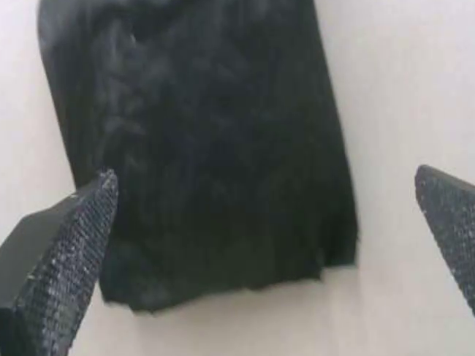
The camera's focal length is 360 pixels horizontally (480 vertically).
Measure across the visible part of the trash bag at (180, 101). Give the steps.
True size ≈ 30.8 cm
Edge pixels: (60, 126), (327, 71)
Size in the image = √((327 − 60)² + (126 − 71)²) = 273 px
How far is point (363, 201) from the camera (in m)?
0.40
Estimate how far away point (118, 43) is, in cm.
37.3
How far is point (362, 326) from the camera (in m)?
0.44
